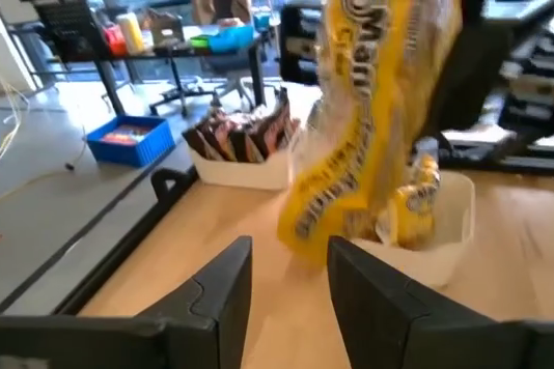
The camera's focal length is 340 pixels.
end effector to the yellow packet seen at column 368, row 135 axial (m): 0.062
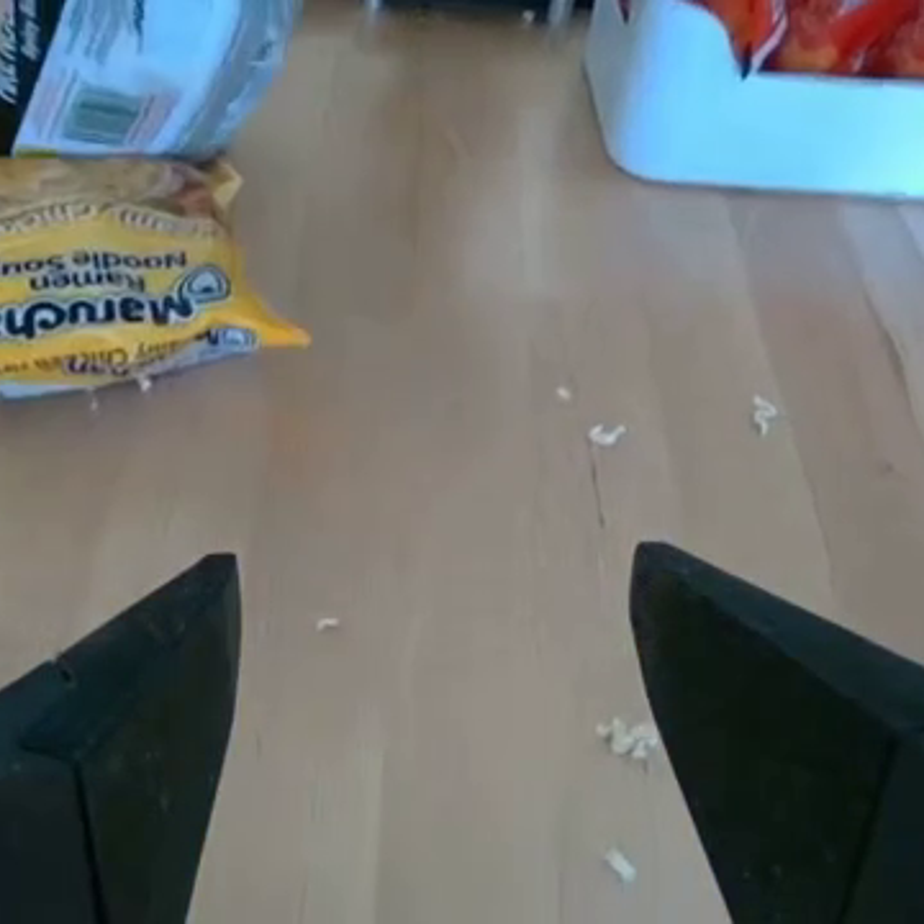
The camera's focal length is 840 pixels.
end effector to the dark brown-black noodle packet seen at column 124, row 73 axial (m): 0.231
